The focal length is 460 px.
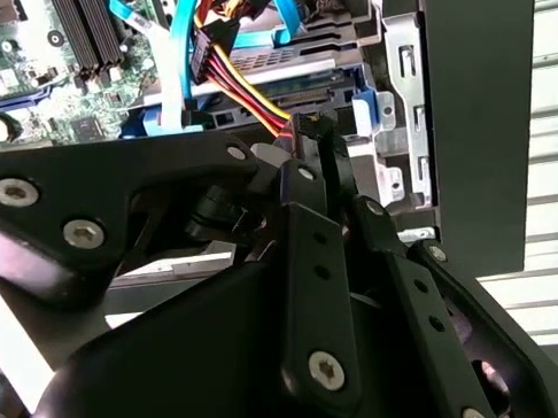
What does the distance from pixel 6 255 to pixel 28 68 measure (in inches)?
12.88

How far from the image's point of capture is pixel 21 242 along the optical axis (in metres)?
0.065

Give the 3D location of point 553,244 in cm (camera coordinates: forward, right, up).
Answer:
(40.1, 24.4, -3.1)

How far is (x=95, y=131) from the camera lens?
35.7 cm

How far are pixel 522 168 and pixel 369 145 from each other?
62mm

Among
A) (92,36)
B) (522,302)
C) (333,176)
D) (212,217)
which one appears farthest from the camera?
(522,302)

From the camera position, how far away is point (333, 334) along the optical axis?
0.240ft

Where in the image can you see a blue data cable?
(190, 24)

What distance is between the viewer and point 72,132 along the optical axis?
1.185ft

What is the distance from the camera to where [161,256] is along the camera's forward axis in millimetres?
105

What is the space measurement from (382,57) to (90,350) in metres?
0.168

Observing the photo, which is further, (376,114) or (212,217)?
(376,114)

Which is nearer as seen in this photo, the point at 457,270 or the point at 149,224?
the point at 149,224

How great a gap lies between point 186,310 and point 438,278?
6.9cm

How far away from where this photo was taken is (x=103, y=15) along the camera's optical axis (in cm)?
30.2

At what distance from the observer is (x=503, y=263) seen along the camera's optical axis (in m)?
0.202

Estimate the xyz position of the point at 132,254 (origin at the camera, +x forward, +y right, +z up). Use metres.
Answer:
(0.095, -0.030, -0.009)

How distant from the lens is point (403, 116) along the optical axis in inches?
7.25
